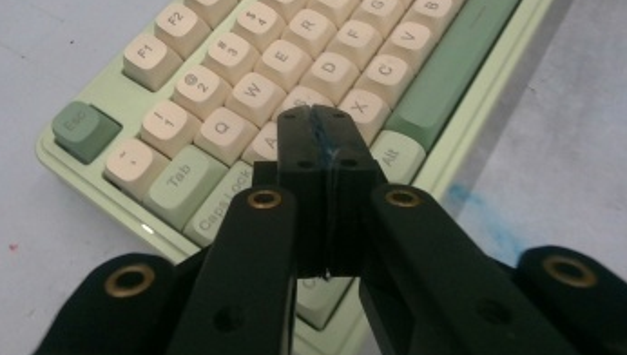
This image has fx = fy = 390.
Give me the depth of the point at column 9, row 292. In centimeters, please. A rough figure will do. Spell it out. Answer: fifteen centimetres
What's the camera depth reading for the point at column 115, row 11, in centimeters? A rough figure will do. Spell it out. Answer: twenty-one centimetres
I want the one farther from the camera, the point at column 98, row 8 or the point at column 258, row 218. Answer: the point at column 98, row 8
I need the depth offset of the point at column 332, row 26 relative to the point at column 410, row 281, please. In centimeters, please. A rough figure will do. Spell it out. Answer: ten centimetres
Determine whether the point at column 551, row 211 is located at a distance greater than 8.6 centimetres from the camera. Answer: yes
